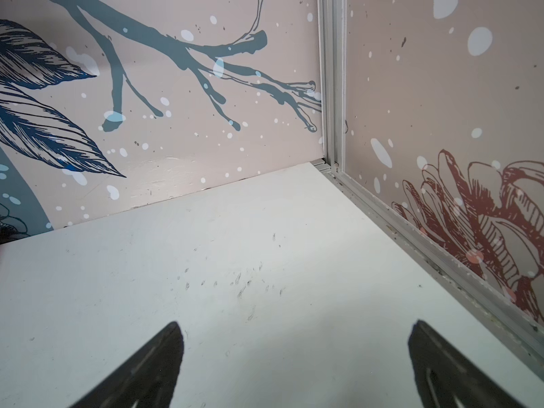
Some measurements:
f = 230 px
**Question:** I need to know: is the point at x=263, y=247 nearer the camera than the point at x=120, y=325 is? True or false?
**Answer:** False

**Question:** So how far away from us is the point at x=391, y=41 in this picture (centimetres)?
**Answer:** It's 32.9 cm away.

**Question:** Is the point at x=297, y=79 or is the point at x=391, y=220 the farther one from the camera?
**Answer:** The point at x=297, y=79.

